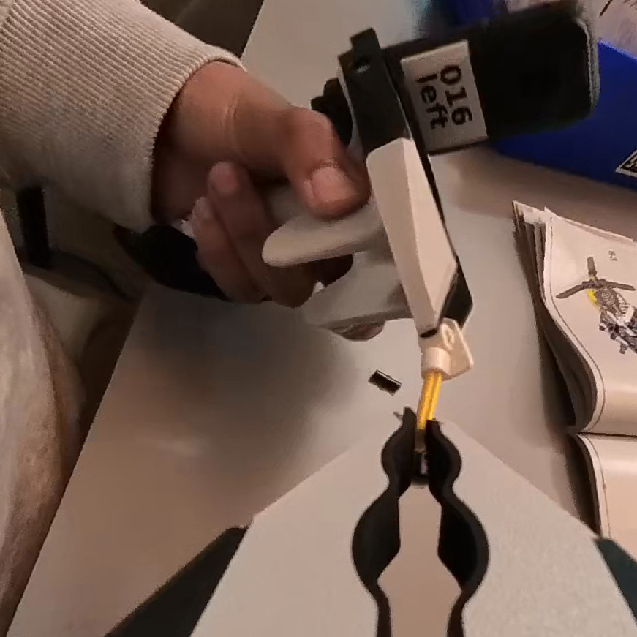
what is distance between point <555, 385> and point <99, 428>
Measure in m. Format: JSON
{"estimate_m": 0.268}

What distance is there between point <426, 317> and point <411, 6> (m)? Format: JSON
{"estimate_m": 0.444}

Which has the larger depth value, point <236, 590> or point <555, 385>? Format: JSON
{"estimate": "point <555, 385>"}

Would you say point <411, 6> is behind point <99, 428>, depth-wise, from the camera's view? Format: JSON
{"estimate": true}

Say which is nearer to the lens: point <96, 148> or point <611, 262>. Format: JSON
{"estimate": "point <96, 148>"}

